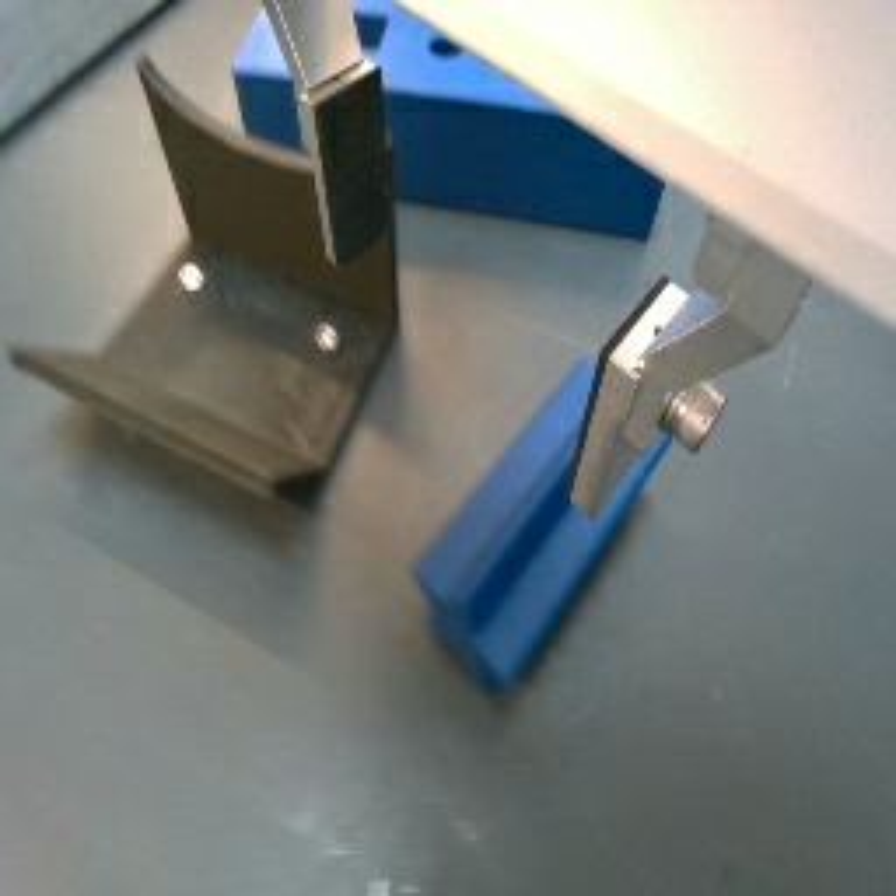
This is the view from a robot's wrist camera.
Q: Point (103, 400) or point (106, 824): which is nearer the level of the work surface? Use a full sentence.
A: Of point (103, 400) and point (106, 824), point (106, 824) is lower.
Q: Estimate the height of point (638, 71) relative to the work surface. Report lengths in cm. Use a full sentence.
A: Measured up from the work surface, point (638, 71) is at 16.1 centimeters.
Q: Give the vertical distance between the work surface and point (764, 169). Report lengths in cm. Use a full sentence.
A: Point (764, 169) is 16.1 centimeters above the work surface.
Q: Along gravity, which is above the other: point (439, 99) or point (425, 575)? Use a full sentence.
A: The one that's higher is point (439, 99).
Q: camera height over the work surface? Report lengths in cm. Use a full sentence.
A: The lens's height over the work surface is 19.5 centimeters.
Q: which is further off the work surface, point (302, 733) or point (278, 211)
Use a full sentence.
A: The one that's higher is point (278, 211).
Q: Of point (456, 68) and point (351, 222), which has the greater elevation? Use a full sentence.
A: The one that's higher is point (351, 222).
